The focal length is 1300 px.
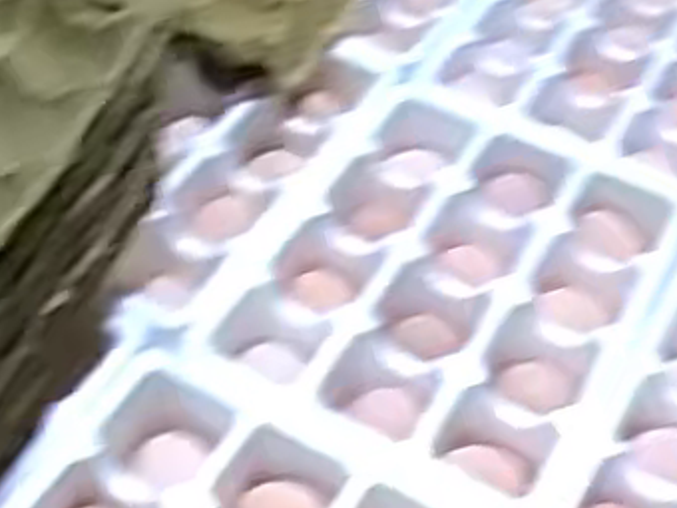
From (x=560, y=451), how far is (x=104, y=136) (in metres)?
0.250

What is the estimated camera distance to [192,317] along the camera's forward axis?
24.93 inches

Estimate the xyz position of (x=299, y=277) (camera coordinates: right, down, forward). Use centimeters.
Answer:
(-2.1, 1.3, 69.6)

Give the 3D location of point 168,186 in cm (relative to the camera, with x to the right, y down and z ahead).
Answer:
(-9.1, -3.6, 69.3)

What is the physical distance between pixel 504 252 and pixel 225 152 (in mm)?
163

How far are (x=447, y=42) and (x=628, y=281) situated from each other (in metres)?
0.199

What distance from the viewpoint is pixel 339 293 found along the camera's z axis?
0.696 m

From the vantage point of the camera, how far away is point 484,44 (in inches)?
33.04

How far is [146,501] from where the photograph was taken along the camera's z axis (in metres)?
0.573

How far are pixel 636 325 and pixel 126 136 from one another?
0.892 feet

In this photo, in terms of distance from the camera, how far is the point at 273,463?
584mm

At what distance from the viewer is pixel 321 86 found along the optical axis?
2.495ft

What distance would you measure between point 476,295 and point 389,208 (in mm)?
90

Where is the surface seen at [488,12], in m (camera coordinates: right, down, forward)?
(0.097, -0.156, 0.834)

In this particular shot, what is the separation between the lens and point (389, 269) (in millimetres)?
670

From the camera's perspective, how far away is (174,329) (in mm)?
629

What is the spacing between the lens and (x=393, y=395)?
63.0 centimetres

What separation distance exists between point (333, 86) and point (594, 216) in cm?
17.2
